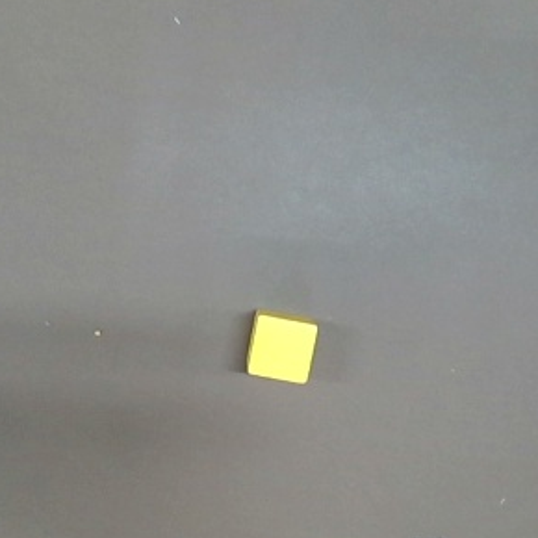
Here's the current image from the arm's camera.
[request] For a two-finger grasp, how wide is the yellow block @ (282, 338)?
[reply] 49 mm
